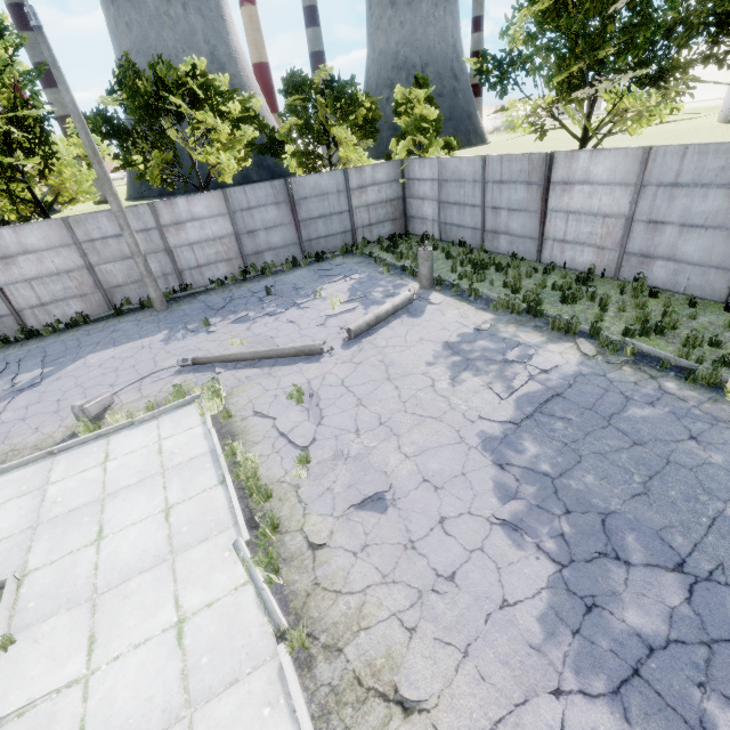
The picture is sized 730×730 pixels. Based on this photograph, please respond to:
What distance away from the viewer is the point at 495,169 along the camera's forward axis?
46.2 ft

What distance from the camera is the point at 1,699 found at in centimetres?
403

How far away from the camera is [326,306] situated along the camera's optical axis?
42.3ft

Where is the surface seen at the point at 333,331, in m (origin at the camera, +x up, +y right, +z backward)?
(1.02, -0.95, -11.10)

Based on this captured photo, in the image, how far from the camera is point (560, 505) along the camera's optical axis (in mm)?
5281

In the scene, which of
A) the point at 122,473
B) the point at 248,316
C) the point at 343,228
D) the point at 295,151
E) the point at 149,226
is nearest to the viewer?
the point at 122,473

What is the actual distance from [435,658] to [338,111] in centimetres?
2234

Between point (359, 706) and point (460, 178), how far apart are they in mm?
17238

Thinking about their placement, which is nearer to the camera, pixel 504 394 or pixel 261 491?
pixel 261 491

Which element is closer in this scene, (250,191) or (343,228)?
(250,191)

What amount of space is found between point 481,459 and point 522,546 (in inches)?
62.2

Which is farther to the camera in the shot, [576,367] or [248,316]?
[248,316]

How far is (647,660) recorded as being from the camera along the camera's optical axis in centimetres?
371

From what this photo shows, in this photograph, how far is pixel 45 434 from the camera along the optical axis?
834 centimetres

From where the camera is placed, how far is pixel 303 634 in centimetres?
426

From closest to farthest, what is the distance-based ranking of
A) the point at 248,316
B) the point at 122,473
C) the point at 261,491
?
the point at 261,491, the point at 122,473, the point at 248,316

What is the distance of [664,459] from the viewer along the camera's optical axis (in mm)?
5750

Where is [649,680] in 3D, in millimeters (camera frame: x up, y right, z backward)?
(-3095, 2793, -3582)

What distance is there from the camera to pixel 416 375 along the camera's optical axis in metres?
8.54

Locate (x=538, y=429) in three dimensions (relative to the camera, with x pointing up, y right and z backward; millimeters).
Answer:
(-1168, 3154, -6617)

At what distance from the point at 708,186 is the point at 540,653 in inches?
448

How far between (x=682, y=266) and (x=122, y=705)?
47.6 ft

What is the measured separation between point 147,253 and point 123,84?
9332mm
